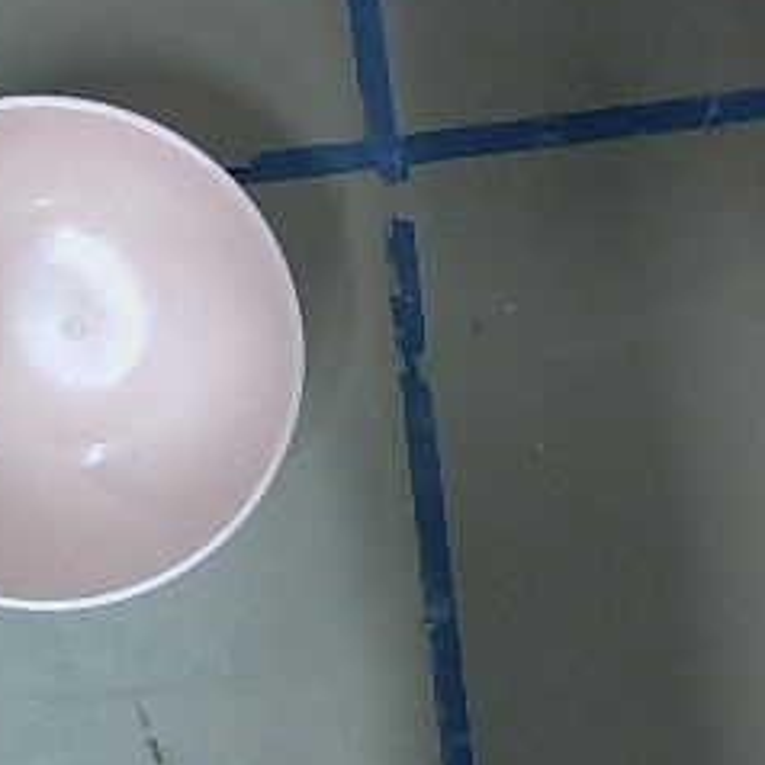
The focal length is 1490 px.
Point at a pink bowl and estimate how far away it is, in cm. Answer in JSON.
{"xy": [40, 329], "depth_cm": 48.6}
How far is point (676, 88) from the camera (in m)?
0.478
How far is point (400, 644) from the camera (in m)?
0.504
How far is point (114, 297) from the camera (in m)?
0.484
